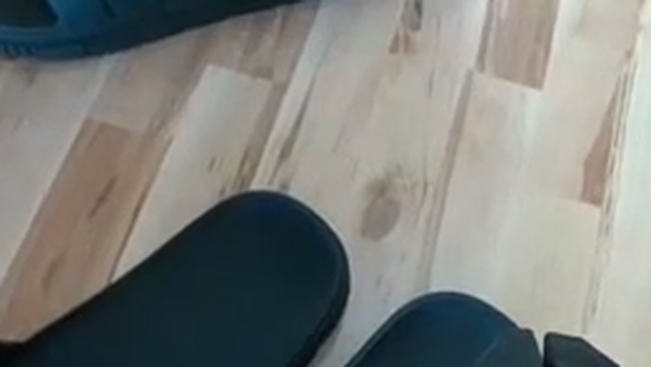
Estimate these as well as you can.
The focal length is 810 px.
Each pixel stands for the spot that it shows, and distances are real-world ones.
- distance between point x=559, y=283 and point x=188, y=213: 0.187m.
- point x=417, y=111 distance from point x=76, y=168: 0.173m.
- distance from camera to point x=76, y=168: 0.420m.
- measured depth of point x=188, y=213: 0.411m.
- depth at point x=559, y=283: 0.396m.
